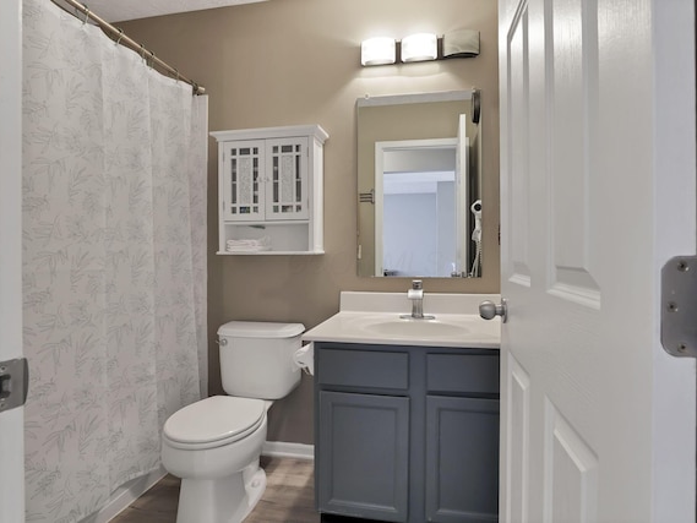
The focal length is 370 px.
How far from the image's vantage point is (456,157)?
1.87 metres

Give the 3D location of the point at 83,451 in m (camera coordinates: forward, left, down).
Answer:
(1.48, 1.01, 0.73)

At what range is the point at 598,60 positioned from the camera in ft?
1.41

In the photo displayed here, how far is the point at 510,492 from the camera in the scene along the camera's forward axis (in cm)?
86

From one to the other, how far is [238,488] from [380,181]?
159cm

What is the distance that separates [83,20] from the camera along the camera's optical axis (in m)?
1.51

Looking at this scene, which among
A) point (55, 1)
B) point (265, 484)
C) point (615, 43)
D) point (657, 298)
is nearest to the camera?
point (657, 298)

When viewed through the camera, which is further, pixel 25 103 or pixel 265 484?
pixel 265 484

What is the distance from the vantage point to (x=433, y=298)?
1.90 m

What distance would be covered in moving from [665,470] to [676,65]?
354mm

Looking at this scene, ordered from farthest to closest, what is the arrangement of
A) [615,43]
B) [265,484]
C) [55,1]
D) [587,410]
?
1. [265,484]
2. [55,1]
3. [587,410]
4. [615,43]

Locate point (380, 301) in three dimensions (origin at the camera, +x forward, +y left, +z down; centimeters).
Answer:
(196, -17, 21)

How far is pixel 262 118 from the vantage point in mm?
2142

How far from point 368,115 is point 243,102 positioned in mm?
747

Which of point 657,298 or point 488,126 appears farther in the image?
point 488,126

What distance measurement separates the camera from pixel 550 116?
60 cm

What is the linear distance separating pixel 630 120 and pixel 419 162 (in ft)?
5.24

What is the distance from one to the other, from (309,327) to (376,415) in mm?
768

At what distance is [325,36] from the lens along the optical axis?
205 centimetres

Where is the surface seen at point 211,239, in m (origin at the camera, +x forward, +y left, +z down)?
(2.23, 0.80, -0.13)

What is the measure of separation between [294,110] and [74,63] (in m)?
0.99

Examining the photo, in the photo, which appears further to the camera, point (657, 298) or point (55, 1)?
point (55, 1)

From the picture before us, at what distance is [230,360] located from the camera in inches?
77.4
